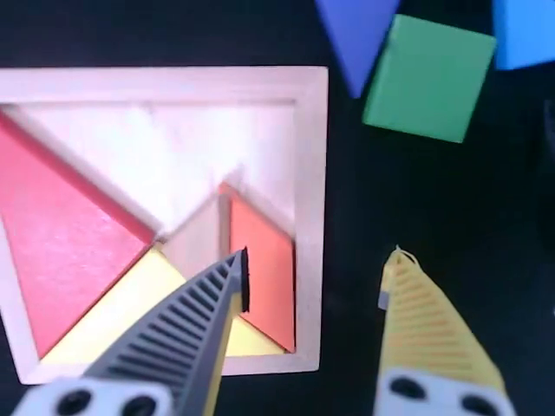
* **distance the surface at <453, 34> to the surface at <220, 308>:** 10.8 cm
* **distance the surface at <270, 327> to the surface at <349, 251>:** 4.4 cm
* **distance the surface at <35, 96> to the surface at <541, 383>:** 23.3 cm
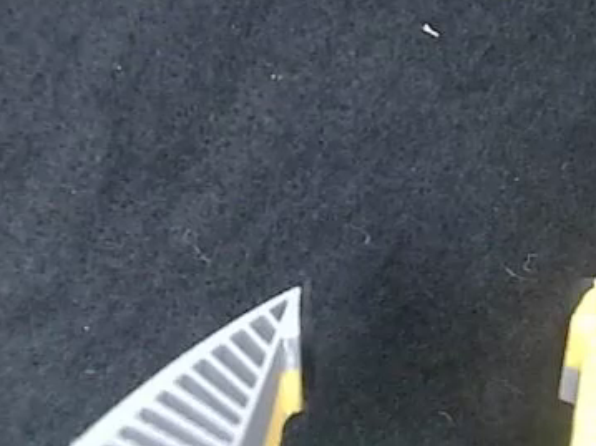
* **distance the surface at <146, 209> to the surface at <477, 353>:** 7.1 cm
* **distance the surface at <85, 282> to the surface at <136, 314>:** 1.2 cm
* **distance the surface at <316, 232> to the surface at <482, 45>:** 5.0 cm
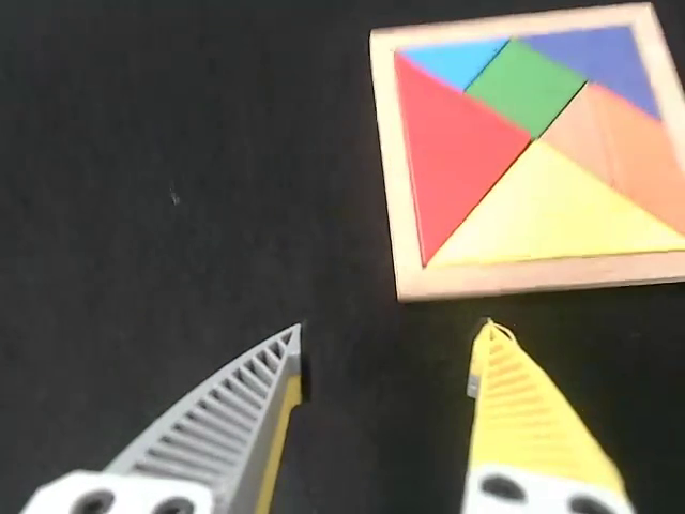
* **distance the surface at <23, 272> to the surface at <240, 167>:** 9.9 cm
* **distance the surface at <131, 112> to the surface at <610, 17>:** 20.9 cm
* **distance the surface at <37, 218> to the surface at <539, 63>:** 22.0 cm
